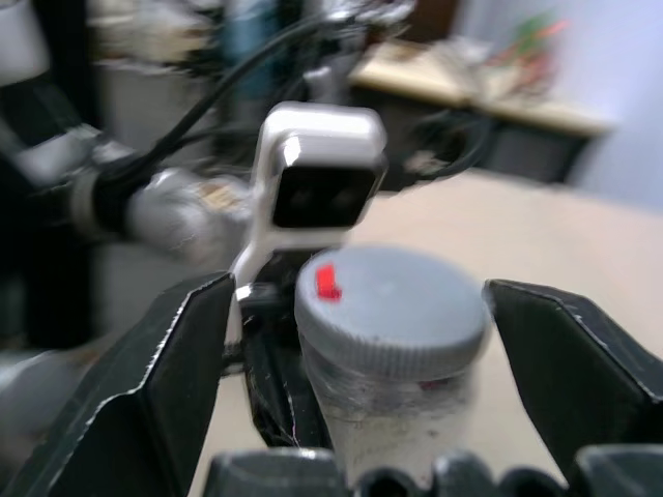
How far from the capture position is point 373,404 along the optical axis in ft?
0.31

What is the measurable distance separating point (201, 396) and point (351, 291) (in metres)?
0.04

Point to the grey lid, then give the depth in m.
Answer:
[392, 308], 0.097 m

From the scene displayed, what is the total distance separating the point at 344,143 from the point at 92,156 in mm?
237

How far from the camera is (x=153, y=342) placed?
65 millimetres

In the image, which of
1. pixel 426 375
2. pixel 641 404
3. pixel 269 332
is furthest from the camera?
pixel 269 332

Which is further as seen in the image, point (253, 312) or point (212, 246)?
point (212, 246)

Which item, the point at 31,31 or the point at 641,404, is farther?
the point at 31,31

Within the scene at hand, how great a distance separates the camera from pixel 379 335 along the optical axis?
8.9cm

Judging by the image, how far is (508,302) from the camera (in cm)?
9.2

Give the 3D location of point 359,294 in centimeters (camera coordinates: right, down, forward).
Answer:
(0.8, 1.2, 10.1)

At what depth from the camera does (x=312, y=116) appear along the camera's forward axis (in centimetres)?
15.4

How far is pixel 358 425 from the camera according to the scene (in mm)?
100

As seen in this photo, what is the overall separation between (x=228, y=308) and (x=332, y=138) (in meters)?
0.08

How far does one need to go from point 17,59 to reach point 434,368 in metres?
0.30

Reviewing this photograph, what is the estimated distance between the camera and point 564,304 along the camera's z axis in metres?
0.07

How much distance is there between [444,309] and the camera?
98mm

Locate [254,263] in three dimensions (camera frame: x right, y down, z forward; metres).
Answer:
(-0.032, 0.007, 0.178)
